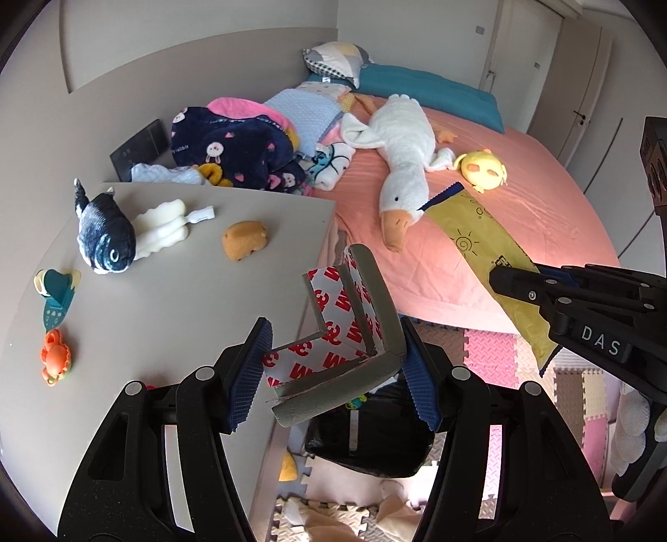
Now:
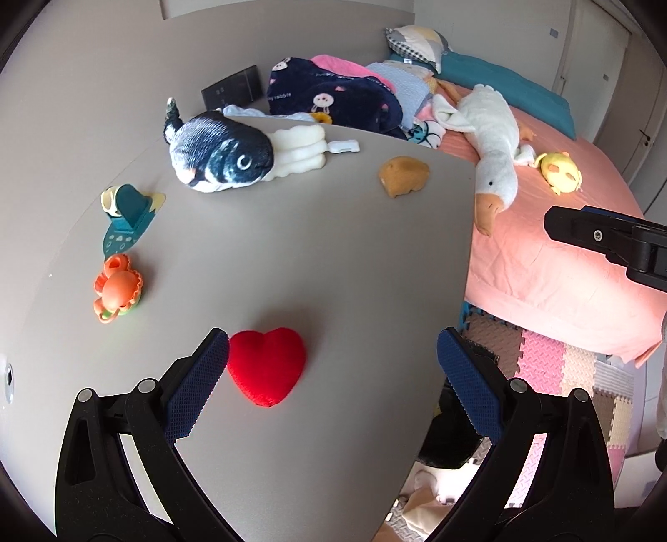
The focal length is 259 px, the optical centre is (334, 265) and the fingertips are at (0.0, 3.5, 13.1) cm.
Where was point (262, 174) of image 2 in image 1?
[129, 262]
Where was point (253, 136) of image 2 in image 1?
[120, 230]
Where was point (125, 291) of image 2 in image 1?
[60, 361]
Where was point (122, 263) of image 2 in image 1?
[56, 338]
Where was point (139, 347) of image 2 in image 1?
[77, 403]
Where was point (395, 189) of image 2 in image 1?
[234, 255]
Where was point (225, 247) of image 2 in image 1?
[118, 320]
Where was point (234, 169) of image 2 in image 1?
[109, 262]
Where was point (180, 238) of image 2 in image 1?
[91, 313]
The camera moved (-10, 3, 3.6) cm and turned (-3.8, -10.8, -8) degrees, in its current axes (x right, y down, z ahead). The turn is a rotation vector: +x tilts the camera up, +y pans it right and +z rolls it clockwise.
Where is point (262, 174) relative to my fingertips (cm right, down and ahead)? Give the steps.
Match in image 1: (129, 262)
Lens distortion: too large to triangulate
Estimated depth: about 18.7 cm
Right of the camera: about -5.6 cm
Down from the camera: about -7.1 cm
From the fingertips = (right, down, depth) - fingertips = (-5.6, -7.1, 18.7) - (0.0, 3.5, 13.1) = (-5.6, -10.6, 5.6) cm
Between the fingers? no
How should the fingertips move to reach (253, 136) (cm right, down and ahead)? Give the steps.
Match in image 1: (120, 230)
Lens distortion: noticeable, but triangulation still works here
With the camera's turn undone = (120, 230) rotated by (3.8, 10.8, 8) degrees = (196, 194)
Shift in y = 194 - 136 = 58 px
Pixels from centre = 194 - 265 = -71 px
Depth = (focal length * move down - pixels from centre * move ahead) / shift = (259 * 3 - (-71) * 3.6) / 58 = (777 - (-255.6)) / 58 = 1032.6 / 58 = 17.8 cm
Right of the camera: about -6.4 cm
Down from the camera: about -10.1 cm
From the fingertips = (right, down, depth) - fingertips = (-6.4, -10.1, 17.8) - (0.0, 3.5, 13.1) = (-6.4, -13.6, 4.7) cm
Between the fingers? no
